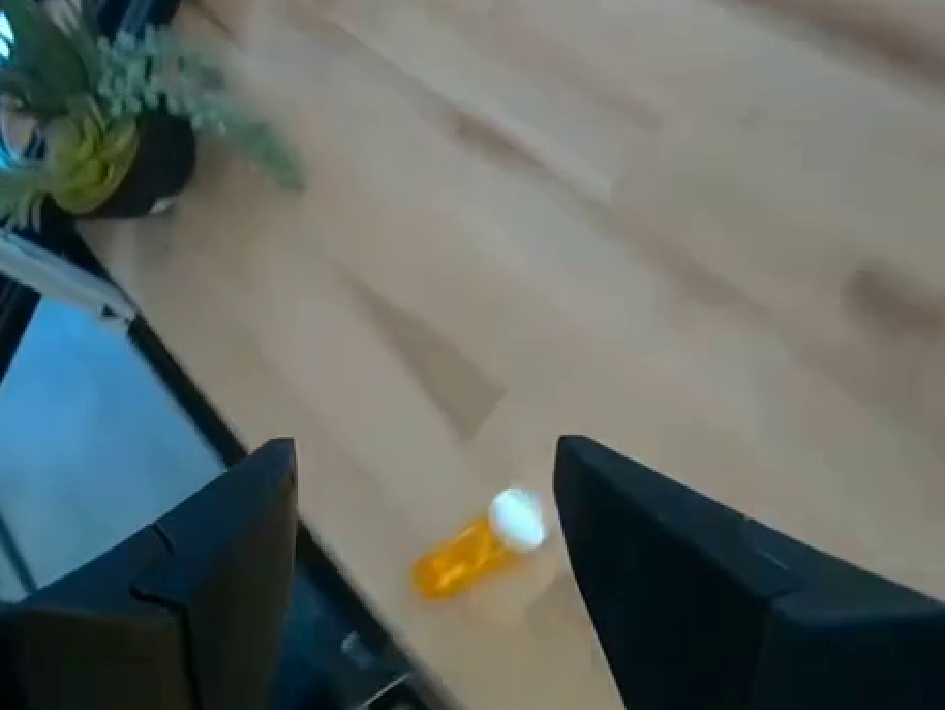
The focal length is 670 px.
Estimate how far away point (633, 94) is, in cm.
28.7
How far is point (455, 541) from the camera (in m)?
0.305
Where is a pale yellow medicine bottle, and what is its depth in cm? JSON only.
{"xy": [505, 535], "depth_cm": 28.4}
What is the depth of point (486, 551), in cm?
30.0
